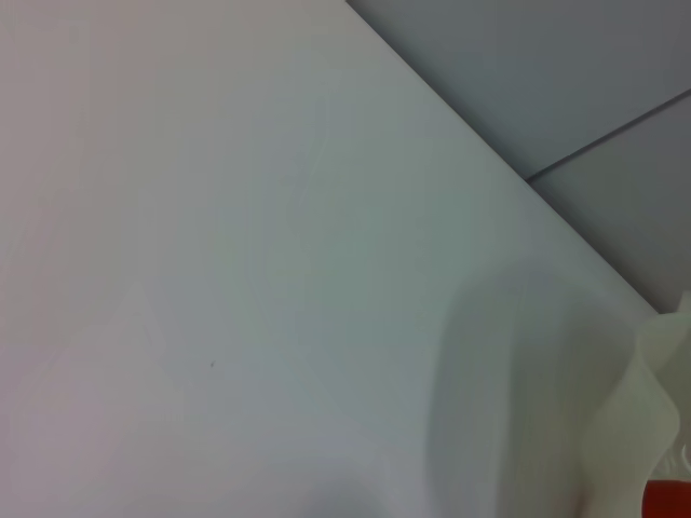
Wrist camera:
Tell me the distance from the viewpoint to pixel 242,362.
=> Somewhere near 0.197 m.
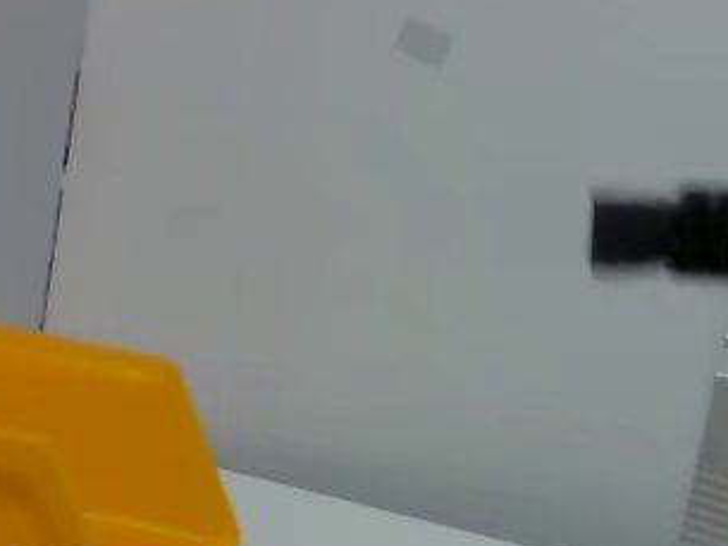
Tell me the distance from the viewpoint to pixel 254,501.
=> Somewhere near 0.779 m.
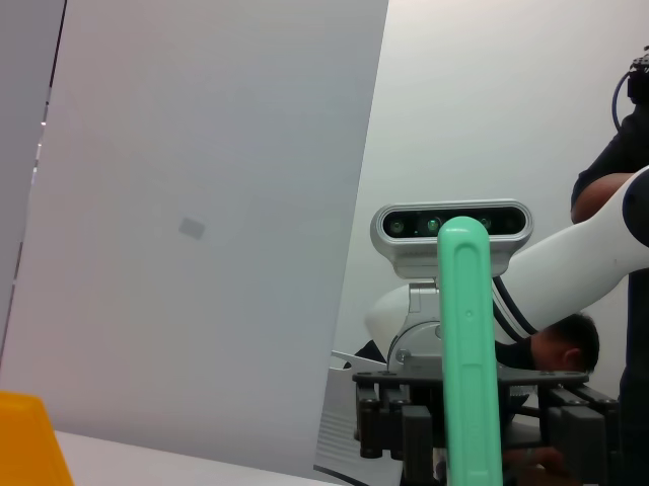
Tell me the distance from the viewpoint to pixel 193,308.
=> Somewhere near 0.784 m.
